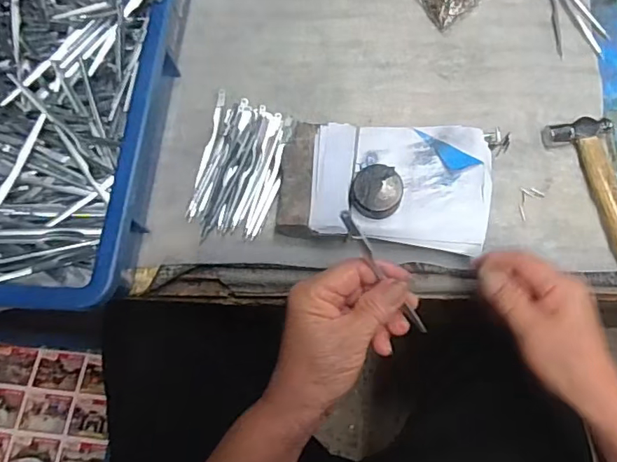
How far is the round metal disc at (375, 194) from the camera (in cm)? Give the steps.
Opposite edges: (375, 163), (375, 219)
Physical span ~ 4.3 cm
Apparent span = 219 - 163 = 56 px
Focal length ~ 510 px
Distance = focal length * physical span / apparent span = 510 * 4.3 / 56 = 39.2 cm
